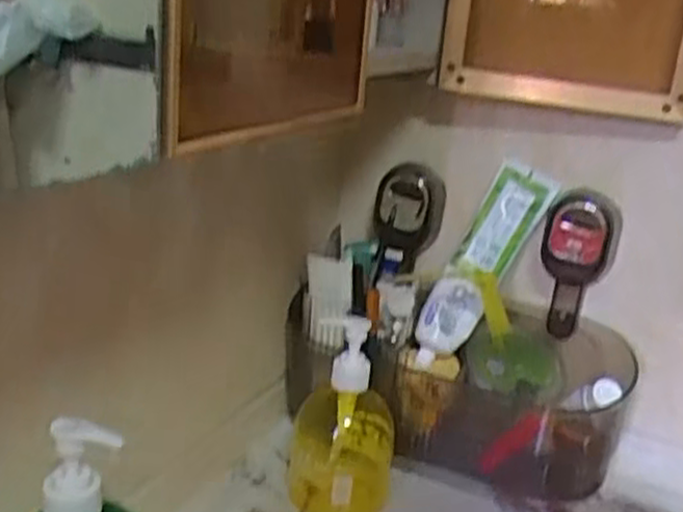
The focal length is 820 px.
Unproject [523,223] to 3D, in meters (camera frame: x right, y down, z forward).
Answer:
(0.160, -0.028, 0.719)

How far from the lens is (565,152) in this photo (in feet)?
2.31

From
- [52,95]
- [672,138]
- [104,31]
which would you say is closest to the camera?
[672,138]

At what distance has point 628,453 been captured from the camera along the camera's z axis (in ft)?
2.46

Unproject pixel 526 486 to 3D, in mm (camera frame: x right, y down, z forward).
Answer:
(155, 194, 685)

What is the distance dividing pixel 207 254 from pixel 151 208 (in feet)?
0.33

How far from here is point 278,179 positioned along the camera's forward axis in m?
0.73

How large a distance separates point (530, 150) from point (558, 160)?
26 millimetres

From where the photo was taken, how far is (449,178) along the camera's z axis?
0.76 meters

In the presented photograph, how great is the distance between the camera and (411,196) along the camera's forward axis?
77.9 centimetres

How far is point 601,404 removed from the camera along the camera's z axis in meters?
0.66

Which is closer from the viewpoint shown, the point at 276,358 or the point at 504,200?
the point at 504,200

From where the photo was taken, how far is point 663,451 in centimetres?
73.6

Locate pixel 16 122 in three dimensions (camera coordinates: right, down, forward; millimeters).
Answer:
(-444, -183, 1128)

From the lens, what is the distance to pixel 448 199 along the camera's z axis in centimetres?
76.4

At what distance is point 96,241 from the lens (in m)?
0.75

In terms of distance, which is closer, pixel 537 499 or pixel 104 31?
pixel 537 499

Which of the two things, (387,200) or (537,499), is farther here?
(387,200)

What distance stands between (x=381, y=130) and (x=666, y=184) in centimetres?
24.4

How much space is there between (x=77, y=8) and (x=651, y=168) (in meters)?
0.62

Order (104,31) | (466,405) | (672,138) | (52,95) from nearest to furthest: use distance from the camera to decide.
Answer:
1. (672,138)
2. (466,405)
3. (104,31)
4. (52,95)

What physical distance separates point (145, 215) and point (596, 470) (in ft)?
1.49

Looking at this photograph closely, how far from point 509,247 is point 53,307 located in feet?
1.41
